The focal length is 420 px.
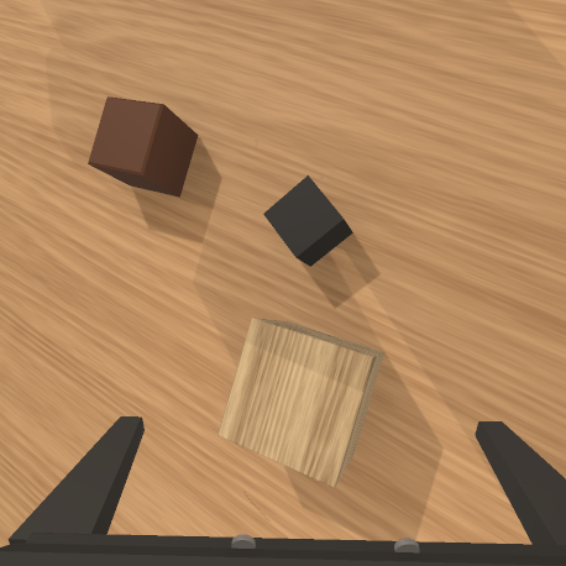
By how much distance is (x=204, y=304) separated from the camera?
22.3 centimetres

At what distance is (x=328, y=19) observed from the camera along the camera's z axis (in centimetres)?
22.0

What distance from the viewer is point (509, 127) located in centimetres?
18.8

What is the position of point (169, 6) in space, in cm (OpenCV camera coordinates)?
(-6.7, -16.3, 25.3)

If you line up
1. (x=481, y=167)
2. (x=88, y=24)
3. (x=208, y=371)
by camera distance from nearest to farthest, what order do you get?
(x=481, y=167)
(x=208, y=371)
(x=88, y=24)

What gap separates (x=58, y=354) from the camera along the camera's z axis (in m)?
0.249

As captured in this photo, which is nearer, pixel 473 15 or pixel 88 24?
pixel 473 15

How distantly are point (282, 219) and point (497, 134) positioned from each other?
0.326ft

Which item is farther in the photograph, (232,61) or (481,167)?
(232,61)

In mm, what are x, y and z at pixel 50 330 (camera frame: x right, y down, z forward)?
(-144, 29, 254)

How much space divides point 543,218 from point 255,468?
170 mm

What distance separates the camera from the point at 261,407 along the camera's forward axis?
0.515 ft

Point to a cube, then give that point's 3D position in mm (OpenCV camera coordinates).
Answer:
[300,397], at (6, 42, 153)

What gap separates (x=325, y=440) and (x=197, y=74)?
8.14 inches

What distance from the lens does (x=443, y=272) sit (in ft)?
0.620

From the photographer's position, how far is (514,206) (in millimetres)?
184

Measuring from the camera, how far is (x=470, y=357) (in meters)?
0.181

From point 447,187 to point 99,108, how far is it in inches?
8.27

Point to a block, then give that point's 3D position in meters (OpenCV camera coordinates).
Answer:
(308, 223), at (0.011, -0.026, 0.183)
